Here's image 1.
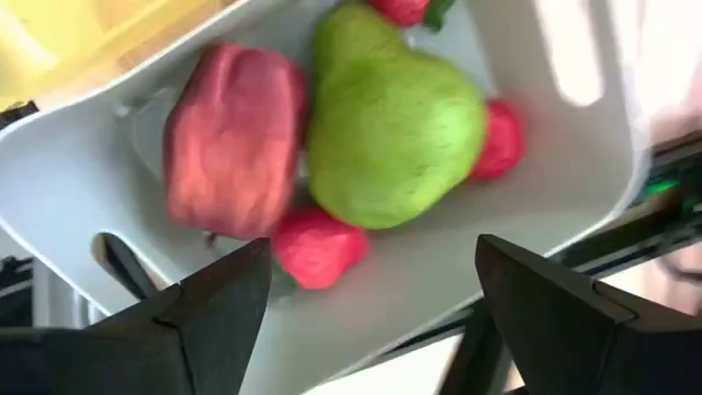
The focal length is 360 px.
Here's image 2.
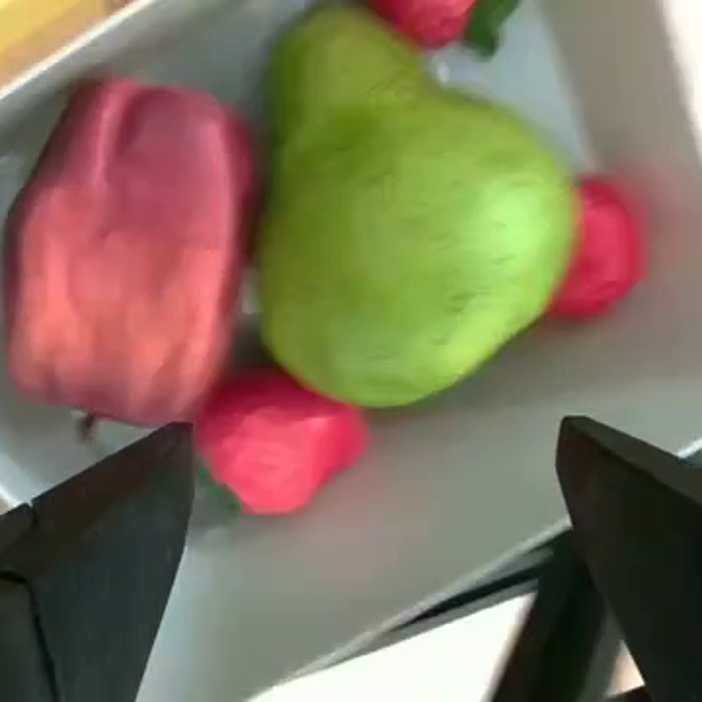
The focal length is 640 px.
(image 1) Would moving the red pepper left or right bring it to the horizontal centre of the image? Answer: Right.
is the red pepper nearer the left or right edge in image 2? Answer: Left.
